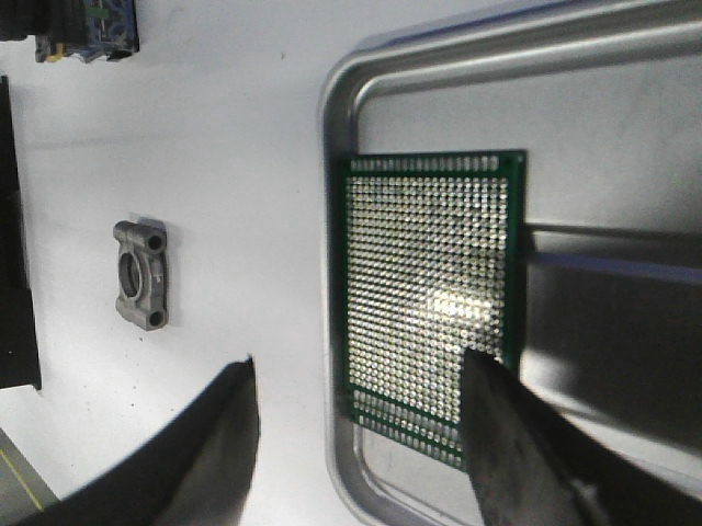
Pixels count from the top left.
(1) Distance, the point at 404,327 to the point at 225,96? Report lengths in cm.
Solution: 12.3 cm
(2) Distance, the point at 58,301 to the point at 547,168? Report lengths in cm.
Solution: 39.6 cm
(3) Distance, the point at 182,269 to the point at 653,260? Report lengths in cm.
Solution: 21.0 cm
